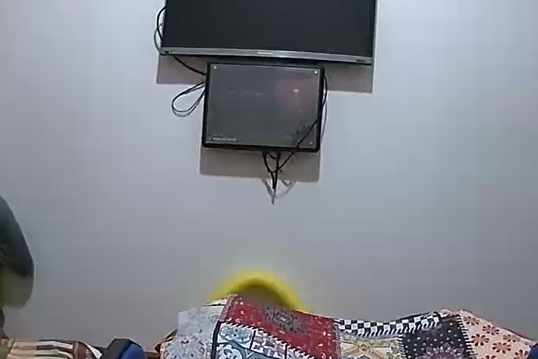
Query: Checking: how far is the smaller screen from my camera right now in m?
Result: Close to 1.51 meters.
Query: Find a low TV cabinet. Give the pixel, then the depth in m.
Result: I don't see a low TV cabinet.
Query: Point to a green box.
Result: This image doesn't seem to have a green box in it.
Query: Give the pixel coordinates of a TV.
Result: 270,1
